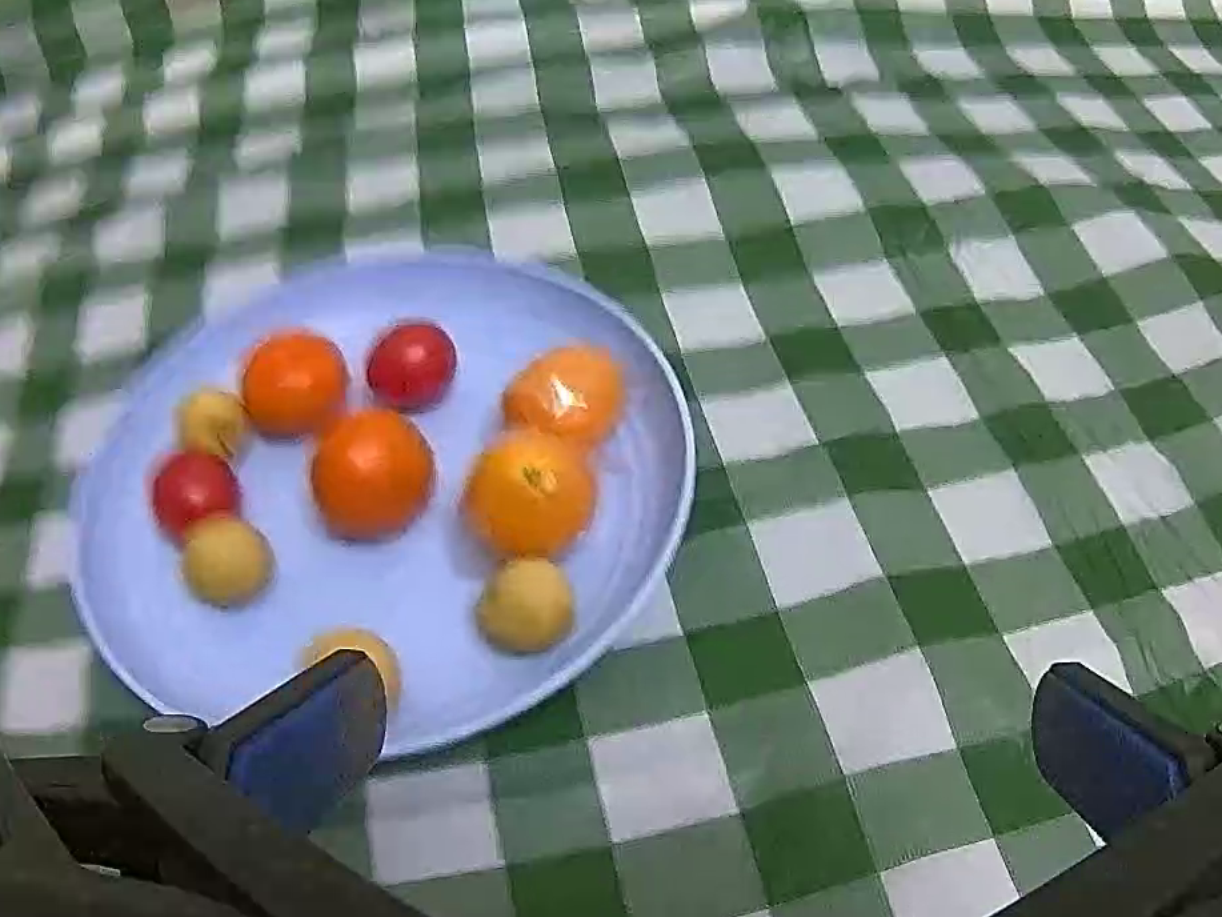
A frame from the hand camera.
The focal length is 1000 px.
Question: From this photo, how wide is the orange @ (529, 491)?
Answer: 4 centimeters

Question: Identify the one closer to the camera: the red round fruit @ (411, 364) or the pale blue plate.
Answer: the pale blue plate

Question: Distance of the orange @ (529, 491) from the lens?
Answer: 27 centimeters

